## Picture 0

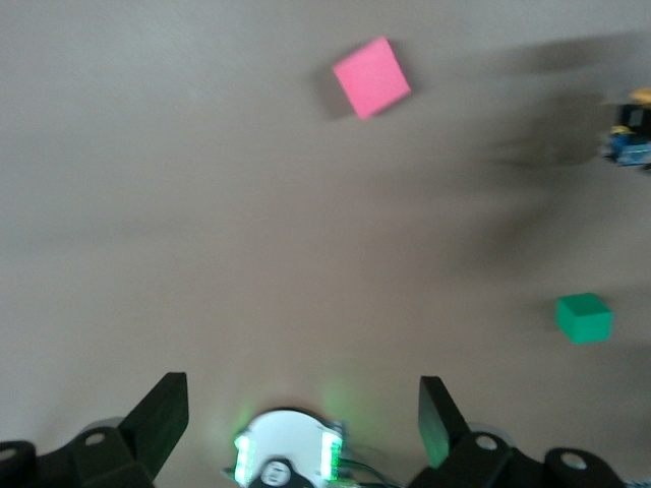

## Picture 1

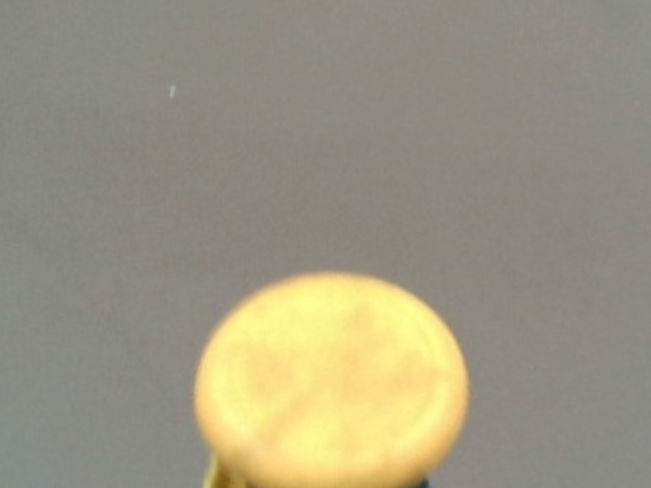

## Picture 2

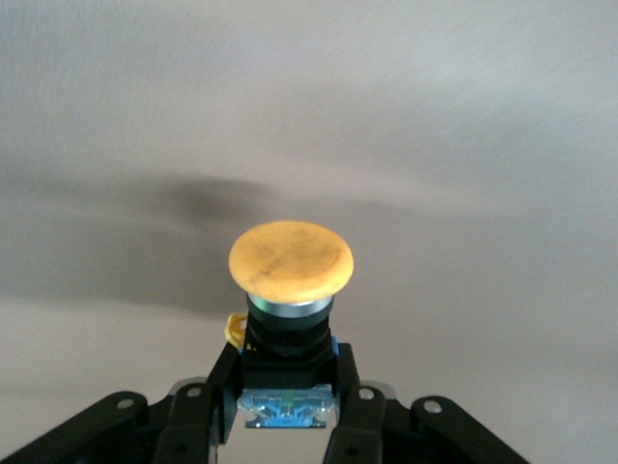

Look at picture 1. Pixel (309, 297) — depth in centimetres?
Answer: 11.2 cm
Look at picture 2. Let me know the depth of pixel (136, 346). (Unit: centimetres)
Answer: 21.2 cm
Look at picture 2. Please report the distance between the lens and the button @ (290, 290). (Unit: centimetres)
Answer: 10.7 cm
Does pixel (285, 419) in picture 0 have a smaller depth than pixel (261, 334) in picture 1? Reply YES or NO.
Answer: NO
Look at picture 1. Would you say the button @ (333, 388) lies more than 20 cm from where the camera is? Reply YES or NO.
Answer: NO
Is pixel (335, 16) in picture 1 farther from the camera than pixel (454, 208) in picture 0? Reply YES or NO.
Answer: NO
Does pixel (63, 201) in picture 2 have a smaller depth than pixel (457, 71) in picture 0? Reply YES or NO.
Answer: YES
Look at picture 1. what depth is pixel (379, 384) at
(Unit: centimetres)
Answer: 10.1 cm
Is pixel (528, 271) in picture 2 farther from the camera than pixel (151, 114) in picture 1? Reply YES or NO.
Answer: NO
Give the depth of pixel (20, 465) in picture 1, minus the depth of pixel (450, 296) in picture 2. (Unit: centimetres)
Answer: -3.6 cm
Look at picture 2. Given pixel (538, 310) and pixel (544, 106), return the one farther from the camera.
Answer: pixel (538, 310)
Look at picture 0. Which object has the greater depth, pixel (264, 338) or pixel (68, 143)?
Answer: pixel (264, 338)
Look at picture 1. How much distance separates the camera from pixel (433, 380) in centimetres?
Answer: 10.2 cm
